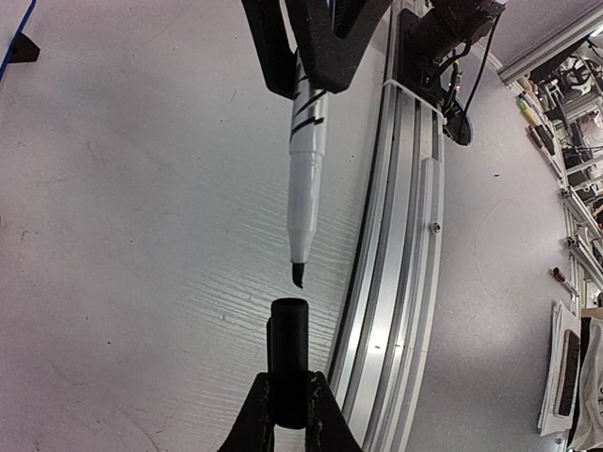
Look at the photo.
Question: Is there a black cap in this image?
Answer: Yes.

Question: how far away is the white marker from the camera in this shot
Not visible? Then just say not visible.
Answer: 3.3 inches.

